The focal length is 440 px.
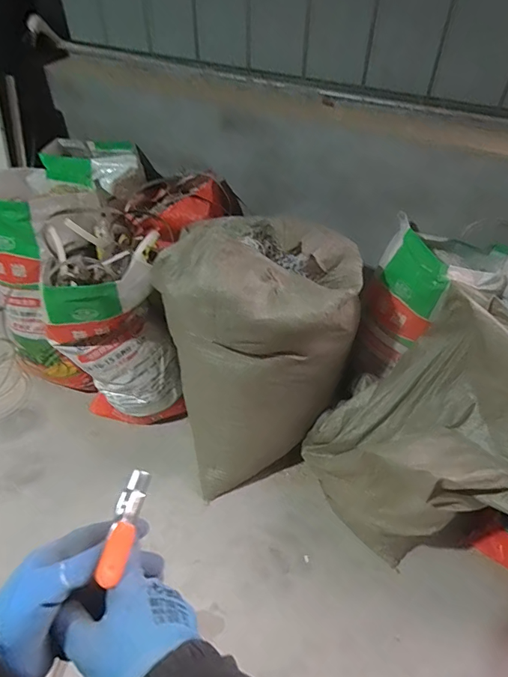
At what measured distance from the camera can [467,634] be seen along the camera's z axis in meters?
1.274

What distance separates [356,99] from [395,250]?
1.910 ft

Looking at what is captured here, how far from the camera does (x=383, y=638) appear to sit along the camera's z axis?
1.302 meters

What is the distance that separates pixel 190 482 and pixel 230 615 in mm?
443

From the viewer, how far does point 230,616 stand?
4.451 feet

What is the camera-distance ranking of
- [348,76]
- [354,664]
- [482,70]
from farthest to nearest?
1. [348,76]
2. [482,70]
3. [354,664]

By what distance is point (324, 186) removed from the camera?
5.533ft

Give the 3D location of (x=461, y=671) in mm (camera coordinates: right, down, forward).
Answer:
(581, 931, 1223)

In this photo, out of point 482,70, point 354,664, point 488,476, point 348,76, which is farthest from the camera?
point 348,76

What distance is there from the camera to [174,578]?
141.6cm

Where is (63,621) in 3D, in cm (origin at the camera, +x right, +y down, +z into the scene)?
(-15.4, 22.9, 35.3)

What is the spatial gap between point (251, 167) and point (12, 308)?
104.1 centimetres

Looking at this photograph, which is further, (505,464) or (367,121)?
(367,121)

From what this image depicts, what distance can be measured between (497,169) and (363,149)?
1.500ft

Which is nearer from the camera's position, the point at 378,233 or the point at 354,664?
the point at 354,664

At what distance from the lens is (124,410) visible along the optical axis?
169.5cm

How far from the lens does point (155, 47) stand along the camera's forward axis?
1862 mm

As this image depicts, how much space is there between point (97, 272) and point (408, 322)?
39.45 inches

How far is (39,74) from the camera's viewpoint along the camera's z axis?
6.592ft

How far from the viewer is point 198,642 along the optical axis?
0.343 m

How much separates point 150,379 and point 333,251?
798 mm

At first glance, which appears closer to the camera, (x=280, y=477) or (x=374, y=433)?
(x=374, y=433)

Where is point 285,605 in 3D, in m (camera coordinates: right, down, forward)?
(0.100, 0.841, 1.378)
